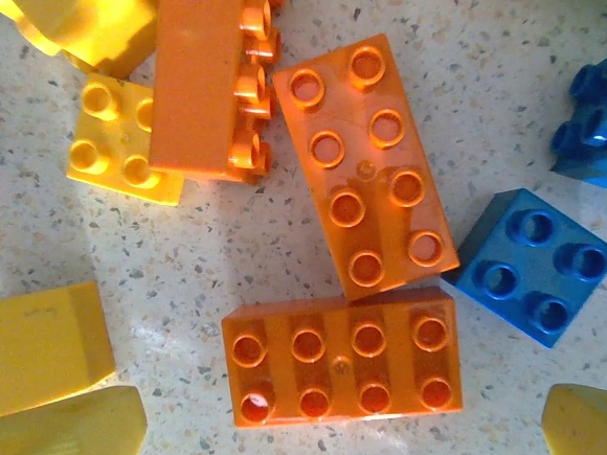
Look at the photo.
Physically, the orange brick at (342, 99) is about 2.4 inches in length.
To grasp the blue brick at (534, 264), the gripper must open about 1.4 inches.
The real-world width of the orange brick at (342, 99) is close to 1.2 inches.
